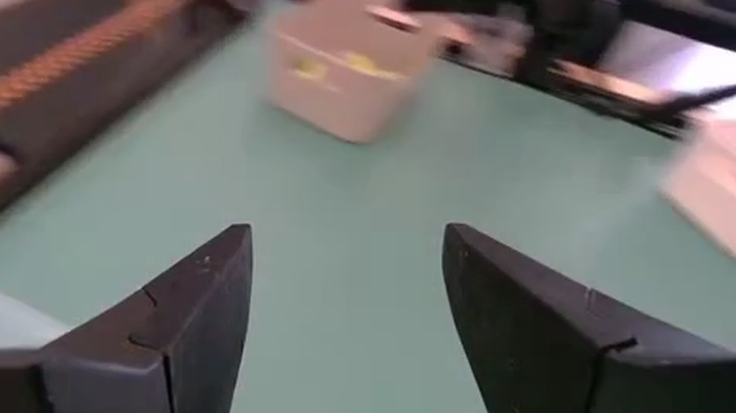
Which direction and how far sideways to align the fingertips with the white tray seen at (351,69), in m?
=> Should be 0.034 m right.
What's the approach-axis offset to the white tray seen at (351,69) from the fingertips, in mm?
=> Around 354 mm forward.
